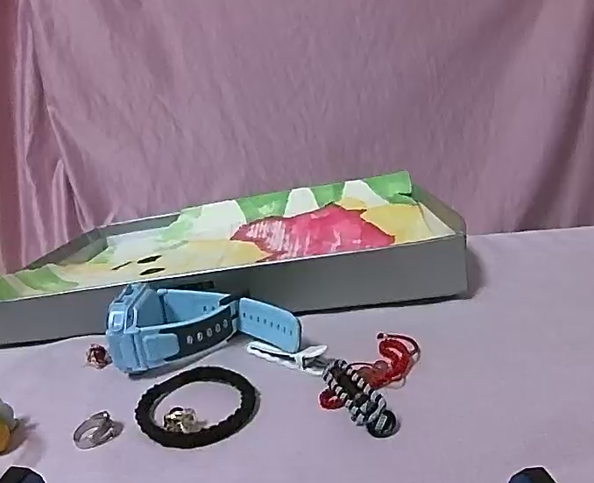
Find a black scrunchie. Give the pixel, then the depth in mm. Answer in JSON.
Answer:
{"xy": [198, 407], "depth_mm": 237}

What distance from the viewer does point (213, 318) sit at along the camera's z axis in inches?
10.96

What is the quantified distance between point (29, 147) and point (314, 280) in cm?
103.9

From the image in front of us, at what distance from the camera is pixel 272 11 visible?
1110 mm

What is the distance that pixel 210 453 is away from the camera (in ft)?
0.657

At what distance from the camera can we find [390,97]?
1120mm

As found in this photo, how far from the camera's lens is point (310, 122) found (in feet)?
3.740

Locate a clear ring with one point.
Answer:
[96, 429]

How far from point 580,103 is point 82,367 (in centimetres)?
116.0

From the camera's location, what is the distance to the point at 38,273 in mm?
450

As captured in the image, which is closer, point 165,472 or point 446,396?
point 165,472

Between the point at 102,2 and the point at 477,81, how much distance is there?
2.775 ft

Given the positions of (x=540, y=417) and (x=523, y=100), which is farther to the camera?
(x=523, y=100)

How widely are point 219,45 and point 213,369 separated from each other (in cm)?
101.0

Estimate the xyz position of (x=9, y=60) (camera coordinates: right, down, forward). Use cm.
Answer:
(-68.4, -46.5, 112.8)

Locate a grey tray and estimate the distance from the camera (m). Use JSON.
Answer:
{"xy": [231, 280], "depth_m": 0.312}

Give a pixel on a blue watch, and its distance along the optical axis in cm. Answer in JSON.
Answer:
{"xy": [172, 329], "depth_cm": 26.6}

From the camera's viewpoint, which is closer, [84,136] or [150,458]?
[150,458]

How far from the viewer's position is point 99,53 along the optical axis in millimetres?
1109

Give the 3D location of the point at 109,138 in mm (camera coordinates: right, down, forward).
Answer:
(-409, -237, 1127)

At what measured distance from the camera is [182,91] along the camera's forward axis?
1.137 meters
